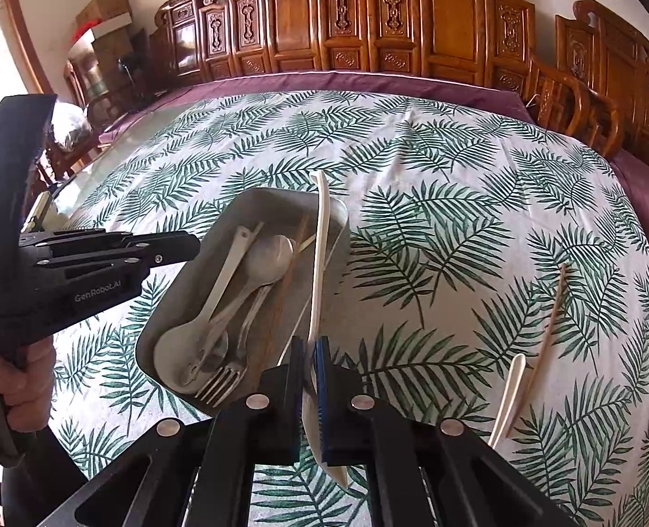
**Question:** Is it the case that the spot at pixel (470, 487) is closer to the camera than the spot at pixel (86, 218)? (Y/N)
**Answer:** Y

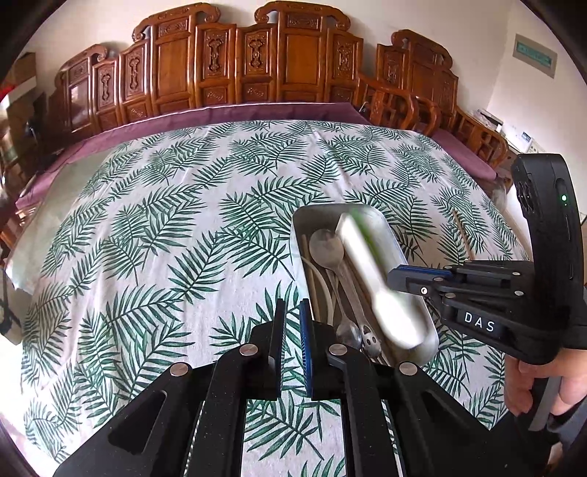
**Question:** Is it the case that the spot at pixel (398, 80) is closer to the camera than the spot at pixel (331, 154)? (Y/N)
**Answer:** N

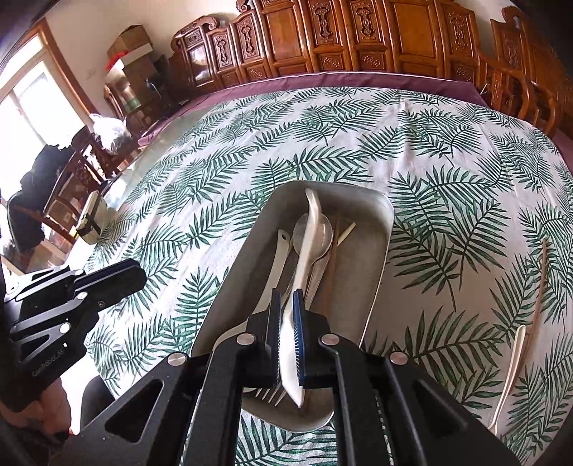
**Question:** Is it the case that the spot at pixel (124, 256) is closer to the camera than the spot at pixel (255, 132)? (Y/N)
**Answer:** Y

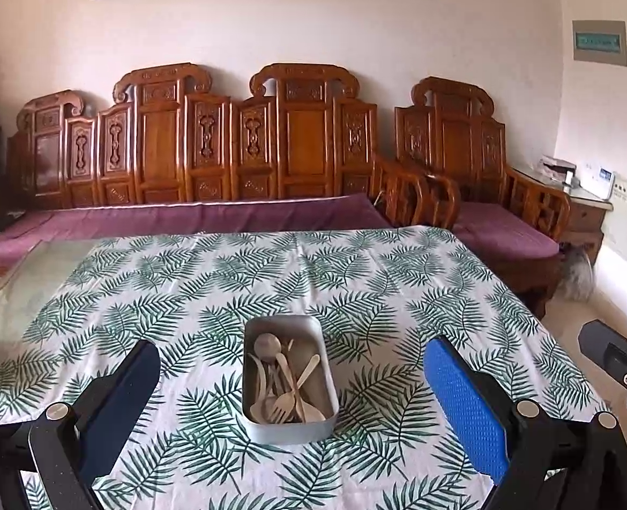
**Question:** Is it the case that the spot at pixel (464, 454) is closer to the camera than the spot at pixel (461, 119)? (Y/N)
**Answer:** Y

